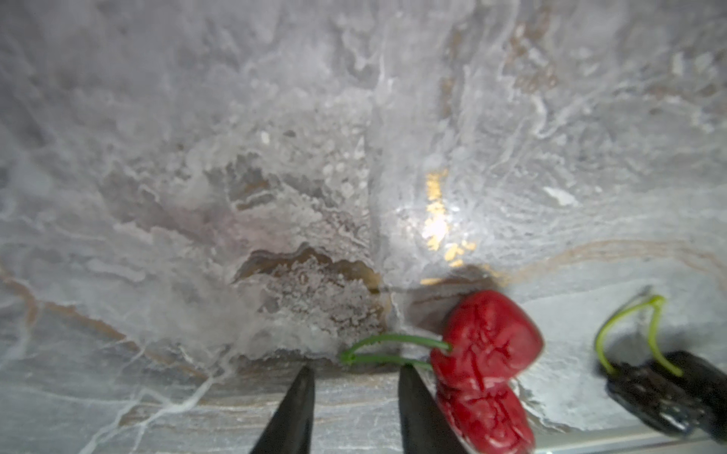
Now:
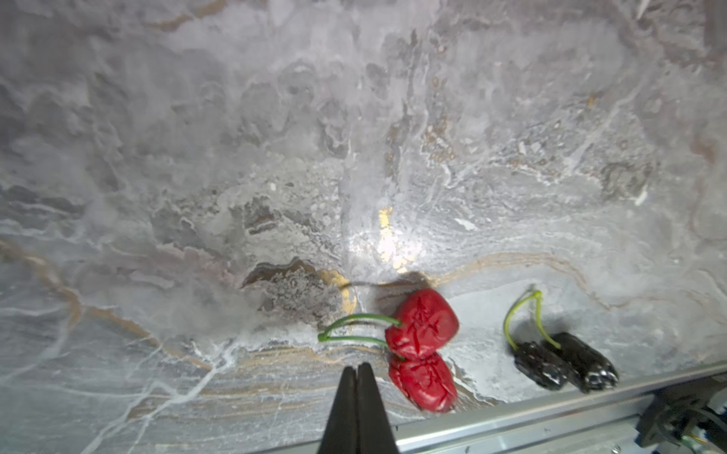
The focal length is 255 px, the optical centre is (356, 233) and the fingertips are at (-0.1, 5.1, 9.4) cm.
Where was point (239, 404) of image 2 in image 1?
[245, 417]
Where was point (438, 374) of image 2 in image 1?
[507, 412]
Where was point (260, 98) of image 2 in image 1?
out of view
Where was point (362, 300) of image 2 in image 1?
[397, 302]
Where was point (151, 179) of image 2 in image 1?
[88, 128]
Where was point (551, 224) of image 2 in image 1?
[699, 197]
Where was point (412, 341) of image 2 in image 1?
[471, 371]
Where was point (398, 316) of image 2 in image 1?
[447, 336]
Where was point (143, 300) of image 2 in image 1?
[111, 296]
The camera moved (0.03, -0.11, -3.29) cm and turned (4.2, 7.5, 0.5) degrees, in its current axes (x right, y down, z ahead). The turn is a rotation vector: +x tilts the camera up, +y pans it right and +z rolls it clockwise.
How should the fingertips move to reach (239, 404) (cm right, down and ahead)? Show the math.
Same point in image 1: (245, 417)
Lens distortion: small
Corrected for the turn = (245, 417) rotated by (-4.2, -7.5, -0.5) degrees = (196, 463)
Disparity in y = 463 − 404 = 59 px
Pixels from centre = 463 − 233 = 230 px
Depth = (focal length × move down − pixels from centre × move ahead) / disparity = (255 × (-0.11) − 230 × (-3.29)) / 59 = (-28.05 − (-756.7)) / 59 = 728.65 / 59 = 12.3 cm
Right of the camera ≈ -5.6 cm
Down from the camera ≈ 7.7 cm
Offset = (right, down, depth) − fingertips = (-5.6, 7.7, 12.3) − (-0.1, 5.1, 9.4) = (-5.5, 2.6, 2.9) cm
Between the fingers? no
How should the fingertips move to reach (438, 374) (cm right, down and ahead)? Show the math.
Same point in image 1: (507, 412)
Lens distortion: small
Corrected for the turn = (507, 412) rotated by (-4.2, -7.5, -0.5) degrees = (473, 427)
Disparity in y = 427 − 374 = 53 px
Pixels from centre = 427 − 233 = 194 px
Depth = (focal length × move down − pixels from centre × move ahead) / disparity = (255 × (-0.11) − 194 × (-3.29)) / 53 = (-28.05 − (-638.26)) / 53 = 610.21 / 53 = 11.5 cm
Right of the camera ≈ 3.7 cm
Down from the camera ≈ 5.9 cm
Offset = (right, down, depth) − fingertips = (3.7, 5.9, 11.5) − (-0.1, 5.1, 9.4) = (3.8, 0.8, 2.1) cm
Between the fingers? maybe
